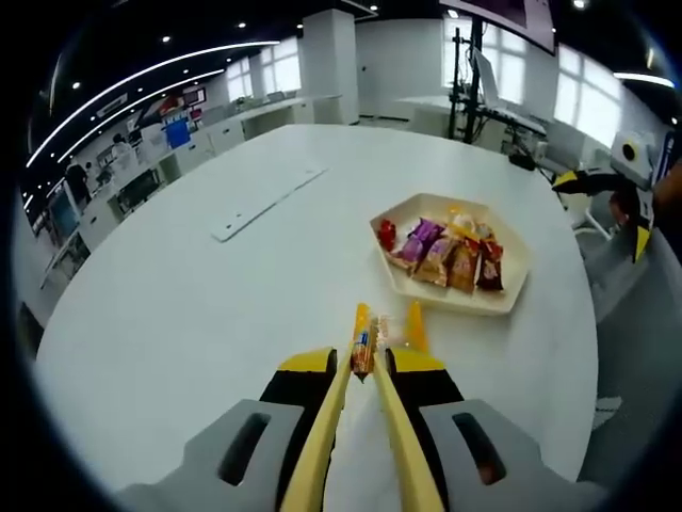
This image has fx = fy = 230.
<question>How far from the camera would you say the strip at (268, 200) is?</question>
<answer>roughly 16.2 in</answer>
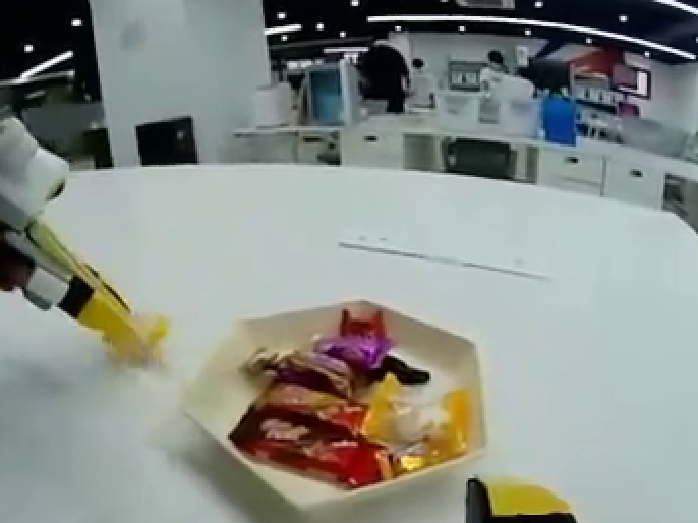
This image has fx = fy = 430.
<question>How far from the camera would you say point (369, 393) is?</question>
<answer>roughly 11.4 in</answer>
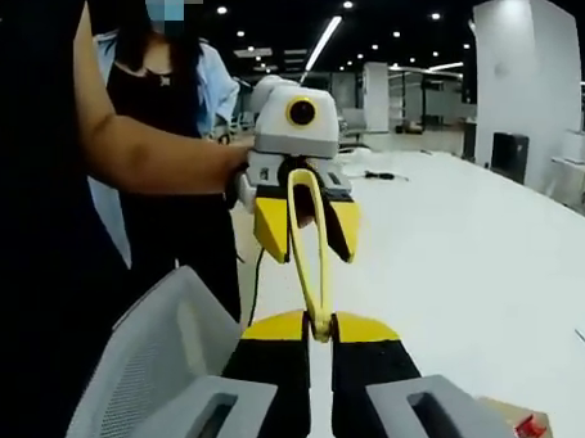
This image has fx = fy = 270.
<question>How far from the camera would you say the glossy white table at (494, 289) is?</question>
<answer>roughly 17.3 in</answer>
